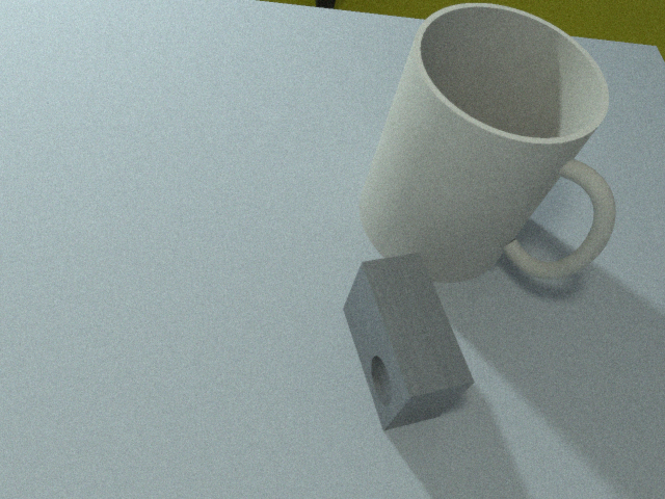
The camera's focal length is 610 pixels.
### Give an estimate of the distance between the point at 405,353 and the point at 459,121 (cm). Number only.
10.9

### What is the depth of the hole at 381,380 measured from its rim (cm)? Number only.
0.4

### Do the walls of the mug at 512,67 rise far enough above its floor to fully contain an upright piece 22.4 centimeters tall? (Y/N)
N

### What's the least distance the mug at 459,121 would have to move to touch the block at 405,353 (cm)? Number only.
2.1

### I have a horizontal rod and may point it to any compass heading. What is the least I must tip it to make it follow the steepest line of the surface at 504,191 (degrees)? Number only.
90

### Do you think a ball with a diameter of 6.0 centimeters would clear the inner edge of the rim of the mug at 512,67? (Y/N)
Y

